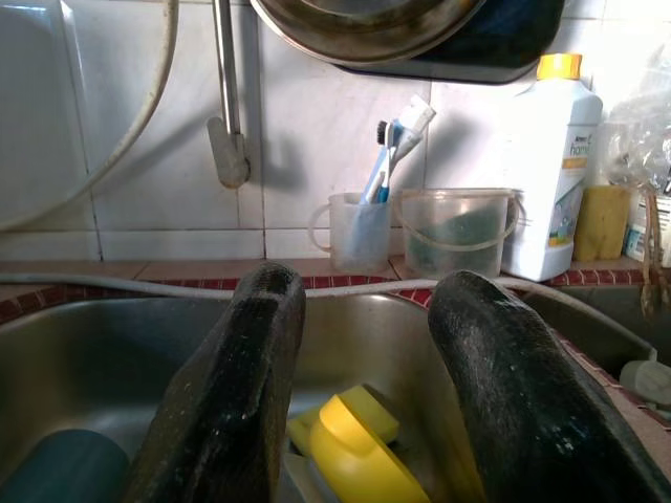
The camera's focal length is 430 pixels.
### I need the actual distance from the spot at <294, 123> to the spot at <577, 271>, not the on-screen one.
The direct distance between the spot at <294, 123> and the spot at <577, 271> works out to 14.4 inches.

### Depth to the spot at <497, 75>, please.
Looking through the camera, the spot at <497, 75> is about 18.3 inches away.

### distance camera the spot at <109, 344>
The spot at <109, 344> appears at a camera distance of 16.7 inches.

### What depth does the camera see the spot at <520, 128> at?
Relative to the camera, the spot at <520, 128> sits at a depth of 17.0 inches.

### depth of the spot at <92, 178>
The camera's distance to the spot at <92, 178> comes out to 17.6 inches.

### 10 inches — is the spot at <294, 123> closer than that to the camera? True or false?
false

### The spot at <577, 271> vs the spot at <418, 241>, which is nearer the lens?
Comparing the spot at <577, 271> and the spot at <418, 241>, the smaller distance from the camera belongs to the spot at <418, 241>.

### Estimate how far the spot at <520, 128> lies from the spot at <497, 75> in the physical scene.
A string stretched from the spot at <497, 75> to the spot at <520, 128> would measure 3.0 inches.

